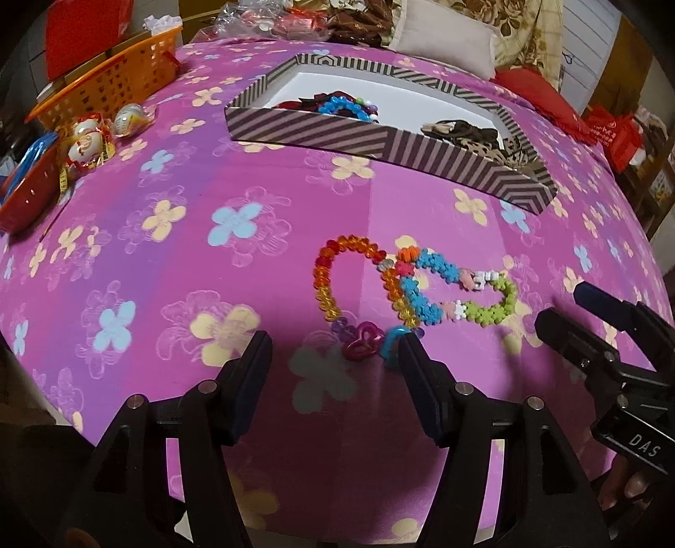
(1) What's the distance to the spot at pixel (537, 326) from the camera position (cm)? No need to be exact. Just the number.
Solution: 11
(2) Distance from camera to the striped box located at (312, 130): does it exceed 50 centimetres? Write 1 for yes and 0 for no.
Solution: 0
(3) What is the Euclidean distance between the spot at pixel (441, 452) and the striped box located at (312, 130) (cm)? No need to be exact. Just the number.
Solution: 25
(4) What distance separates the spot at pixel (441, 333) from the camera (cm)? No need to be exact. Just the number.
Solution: 14
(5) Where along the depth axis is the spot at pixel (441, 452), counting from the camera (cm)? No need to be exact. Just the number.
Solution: 11
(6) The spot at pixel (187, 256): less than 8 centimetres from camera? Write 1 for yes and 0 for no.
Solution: 0
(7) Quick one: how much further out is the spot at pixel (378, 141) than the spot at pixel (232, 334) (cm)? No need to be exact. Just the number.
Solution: 6
